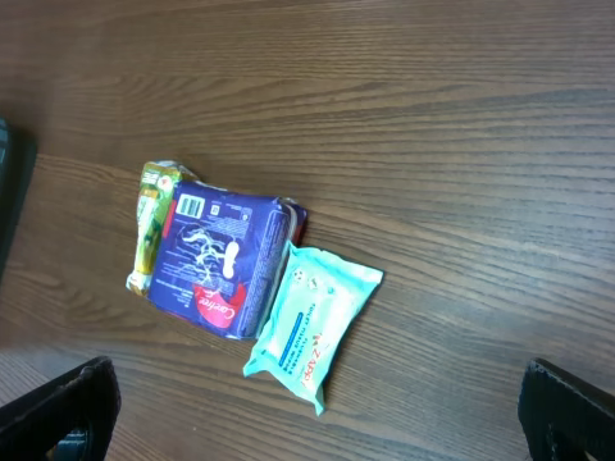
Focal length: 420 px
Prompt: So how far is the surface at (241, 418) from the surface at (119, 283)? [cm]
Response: ~22.4 centimeters

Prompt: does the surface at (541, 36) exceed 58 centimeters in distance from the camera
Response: no

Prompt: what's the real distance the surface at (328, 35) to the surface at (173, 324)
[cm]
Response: ~34.0 centimeters

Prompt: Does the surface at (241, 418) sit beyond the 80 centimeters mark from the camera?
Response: no

